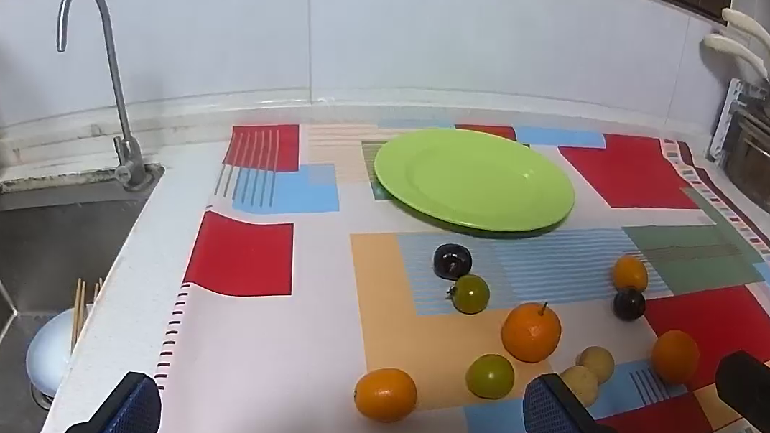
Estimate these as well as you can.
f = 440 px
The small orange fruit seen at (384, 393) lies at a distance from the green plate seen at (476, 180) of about 30 centimetres.
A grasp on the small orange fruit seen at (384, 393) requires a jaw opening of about 3 centimetres.
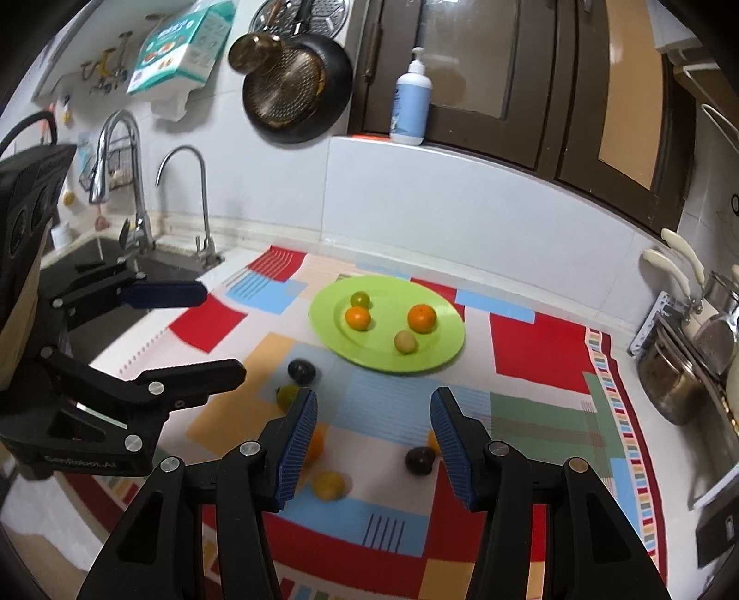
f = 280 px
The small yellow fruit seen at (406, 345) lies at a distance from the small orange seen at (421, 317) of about 5 centimetres.
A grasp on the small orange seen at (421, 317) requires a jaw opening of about 4 centimetres.
